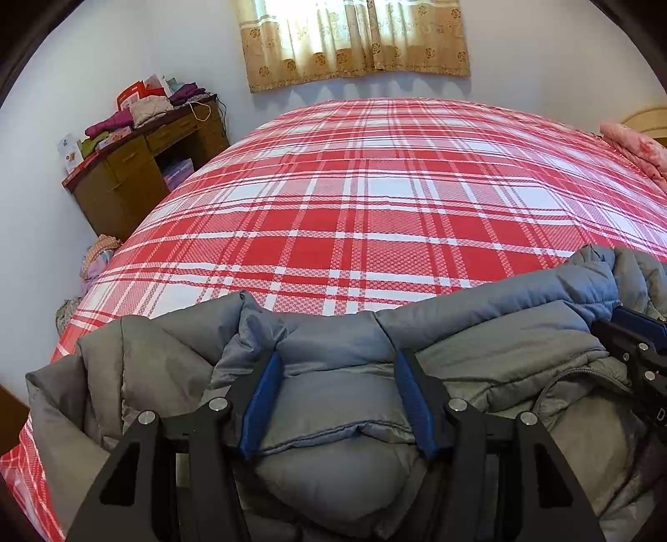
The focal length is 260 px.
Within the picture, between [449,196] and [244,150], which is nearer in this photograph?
[449,196]

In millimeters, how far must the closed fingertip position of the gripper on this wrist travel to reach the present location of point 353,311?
25

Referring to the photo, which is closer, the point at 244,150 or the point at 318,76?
the point at 244,150

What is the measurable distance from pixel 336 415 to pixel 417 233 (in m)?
0.135

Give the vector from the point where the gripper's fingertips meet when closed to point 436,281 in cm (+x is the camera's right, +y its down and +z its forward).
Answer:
(5.9, -3.8, 1.0)

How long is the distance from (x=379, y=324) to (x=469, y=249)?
92 mm

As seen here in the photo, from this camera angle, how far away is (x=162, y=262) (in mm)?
195

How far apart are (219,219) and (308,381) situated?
19.2 cm

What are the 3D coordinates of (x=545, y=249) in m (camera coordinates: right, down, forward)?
(0.156, -0.027, 0.142)

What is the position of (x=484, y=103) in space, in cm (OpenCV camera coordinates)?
(100.2, -123.8, 117.8)

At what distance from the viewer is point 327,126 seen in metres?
0.439

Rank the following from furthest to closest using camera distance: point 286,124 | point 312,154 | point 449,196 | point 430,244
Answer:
point 286,124
point 312,154
point 449,196
point 430,244

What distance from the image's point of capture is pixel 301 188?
243mm

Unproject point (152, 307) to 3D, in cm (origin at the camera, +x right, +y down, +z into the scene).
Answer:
(-13.7, 1.6, 15.7)

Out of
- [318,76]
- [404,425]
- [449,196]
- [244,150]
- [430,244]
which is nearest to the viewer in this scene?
[404,425]

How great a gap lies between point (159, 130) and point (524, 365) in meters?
1.720

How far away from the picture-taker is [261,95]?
1414mm

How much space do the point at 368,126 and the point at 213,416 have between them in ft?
1.598

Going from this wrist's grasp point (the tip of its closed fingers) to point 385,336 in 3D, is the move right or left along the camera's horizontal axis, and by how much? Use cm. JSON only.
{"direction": "right", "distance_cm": 2.2}

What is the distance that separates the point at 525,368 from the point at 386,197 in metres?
0.173

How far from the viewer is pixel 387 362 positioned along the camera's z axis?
107mm

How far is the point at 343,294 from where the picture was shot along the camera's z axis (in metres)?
0.143

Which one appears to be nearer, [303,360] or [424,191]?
[303,360]

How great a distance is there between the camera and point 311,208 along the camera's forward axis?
0.694 feet

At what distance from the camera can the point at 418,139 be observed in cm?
32.1

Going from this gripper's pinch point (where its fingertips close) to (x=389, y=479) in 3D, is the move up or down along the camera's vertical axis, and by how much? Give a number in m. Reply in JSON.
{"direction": "down", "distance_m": 0.028}

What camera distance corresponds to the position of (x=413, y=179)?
0.229 m
